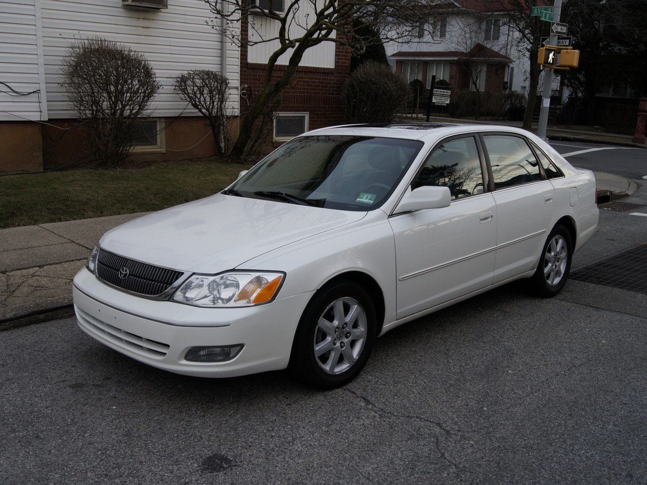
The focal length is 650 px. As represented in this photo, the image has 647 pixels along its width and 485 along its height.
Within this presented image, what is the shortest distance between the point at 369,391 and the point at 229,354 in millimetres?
1026

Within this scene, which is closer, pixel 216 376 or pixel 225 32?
pixel 216 376

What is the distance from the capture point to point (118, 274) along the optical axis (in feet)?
13.4

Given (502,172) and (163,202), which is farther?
(163,202)

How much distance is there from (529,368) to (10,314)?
4.07 meters

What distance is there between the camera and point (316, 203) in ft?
15.3

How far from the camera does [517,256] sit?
18.4 feet

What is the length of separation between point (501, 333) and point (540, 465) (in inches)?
77.7

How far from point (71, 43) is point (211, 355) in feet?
29.4

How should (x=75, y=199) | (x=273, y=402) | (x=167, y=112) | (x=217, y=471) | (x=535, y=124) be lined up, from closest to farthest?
1. (x=217, y=471)
2. (x=273, y=402)
3. (x=75, y=199)
4. (x=167, y=112)
5. (x=535, y=124)

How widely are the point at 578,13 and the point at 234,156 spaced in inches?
796

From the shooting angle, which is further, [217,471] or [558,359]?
[558,359]

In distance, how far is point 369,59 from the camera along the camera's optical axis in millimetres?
16604

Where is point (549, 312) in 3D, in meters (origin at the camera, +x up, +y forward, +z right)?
(-0.63, 5.88, 2.05)

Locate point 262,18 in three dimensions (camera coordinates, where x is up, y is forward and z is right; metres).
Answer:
(4.91, 14.26, -1.34)

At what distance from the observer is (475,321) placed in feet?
18.3

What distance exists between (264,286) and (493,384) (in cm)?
174

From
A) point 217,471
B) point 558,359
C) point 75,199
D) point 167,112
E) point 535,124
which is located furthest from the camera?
point 535,124

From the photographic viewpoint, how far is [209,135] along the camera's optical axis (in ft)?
43.4

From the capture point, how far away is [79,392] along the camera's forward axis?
4075mm

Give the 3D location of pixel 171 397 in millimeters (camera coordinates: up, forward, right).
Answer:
(-957, 4025, -938)

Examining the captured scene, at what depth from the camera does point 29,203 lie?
856 centimetres

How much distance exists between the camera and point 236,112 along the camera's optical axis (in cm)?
1375
